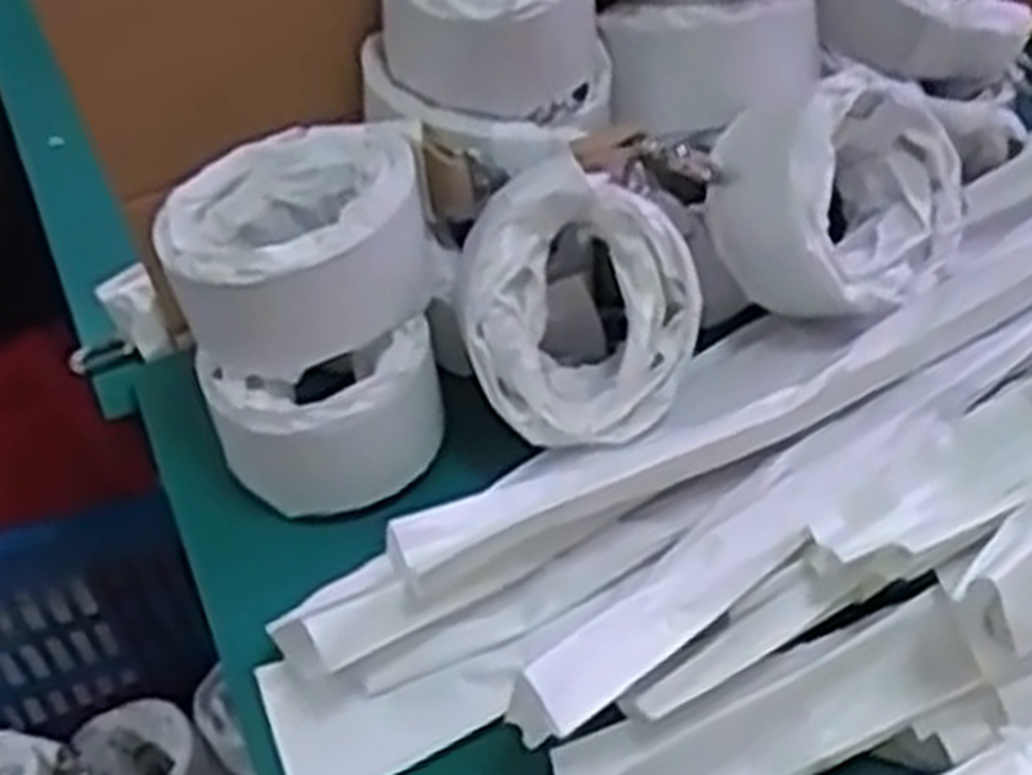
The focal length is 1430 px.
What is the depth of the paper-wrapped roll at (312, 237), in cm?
53.3
